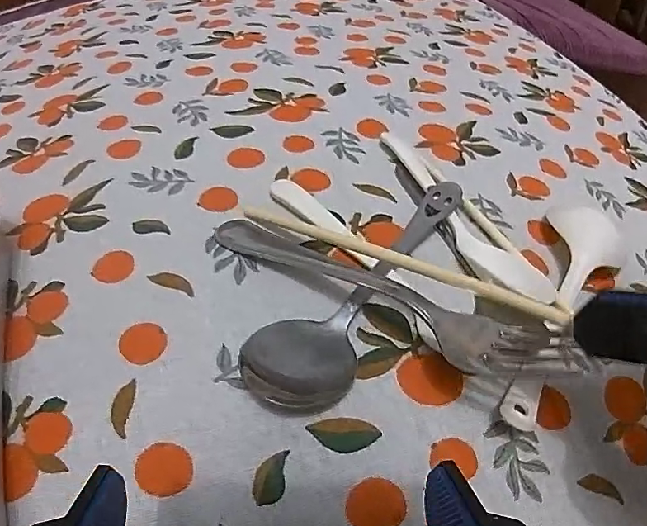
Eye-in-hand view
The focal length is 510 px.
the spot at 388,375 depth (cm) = 19.8
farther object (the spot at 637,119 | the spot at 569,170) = spot at 637,119
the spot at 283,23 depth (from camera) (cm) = 46.2
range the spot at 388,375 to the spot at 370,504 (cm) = 5.4
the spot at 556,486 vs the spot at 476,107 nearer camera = spot at 556,486
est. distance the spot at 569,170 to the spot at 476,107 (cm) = 8.6
